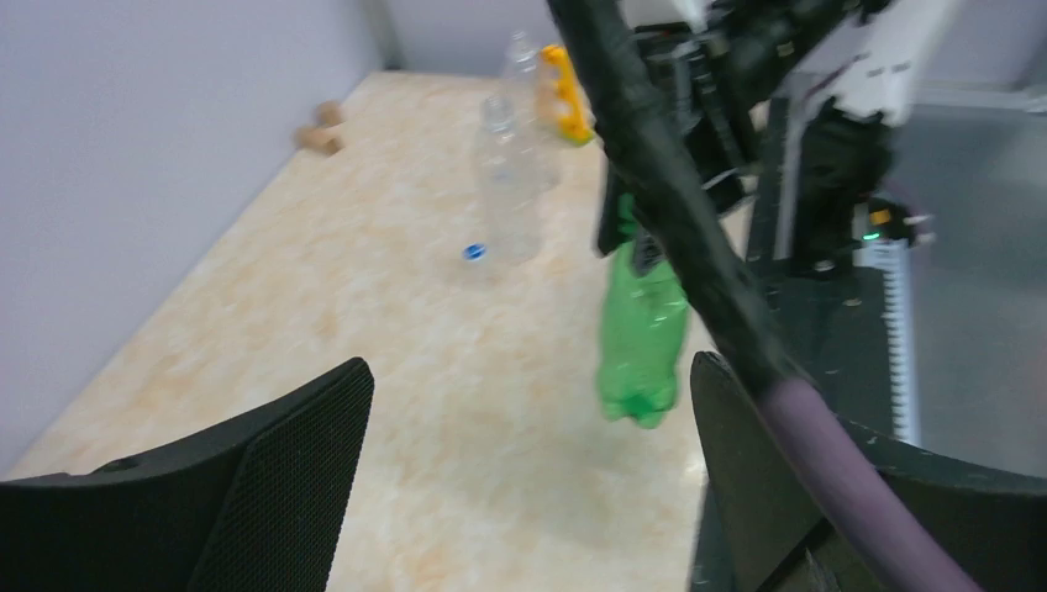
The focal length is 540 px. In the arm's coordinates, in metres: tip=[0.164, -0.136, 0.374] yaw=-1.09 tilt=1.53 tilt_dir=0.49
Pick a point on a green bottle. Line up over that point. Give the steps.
Green bottle: pixel (645, 301)
Where the gripper would land: (612, 588)
Error right in the picture ≈ 0.044 m
Error up in the picture ≈ 0.124 m
Picture right, in the arm's axes = (cos(yaw), sin(yaw)) = (cos(-1.09), sin(-1.09)) = (0.462, -0.887)
Picture up, in the arm's axes = (-sin(yaw), cos(yaw)) = (0.887, 0.462)
Move = error right × picture right + error up × picture up = 0.044 × (0.462, -0.887) + 0.124 × (0.887, 0.462) = (0.130, 0.018) m
Target = tip + move = (0.164, -0.136) + (0.130, 0.018) = (0.294, -0.118) m
Length of the move = √(0.130² + 0.018²) = 0.131 m
Lined up to begin with (within 0.02 m)? 0.131 ≥ 0.02, so no
